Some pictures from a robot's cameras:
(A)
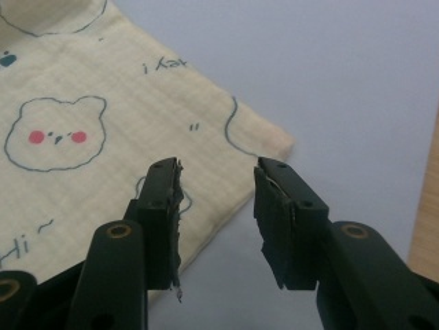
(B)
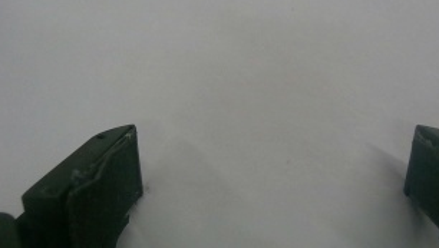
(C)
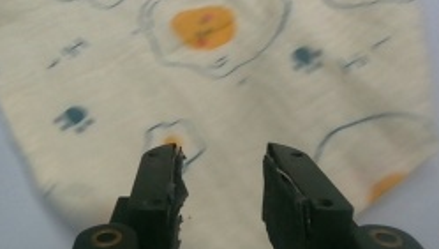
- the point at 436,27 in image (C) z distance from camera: 0.233m
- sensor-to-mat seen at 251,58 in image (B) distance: 0.123m
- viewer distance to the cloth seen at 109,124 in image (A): 0.158m
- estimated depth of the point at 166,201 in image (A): 0.077m
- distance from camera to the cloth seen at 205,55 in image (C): 0.208m
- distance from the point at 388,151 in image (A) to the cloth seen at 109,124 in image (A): 0.151m
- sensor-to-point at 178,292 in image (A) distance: 0.117m
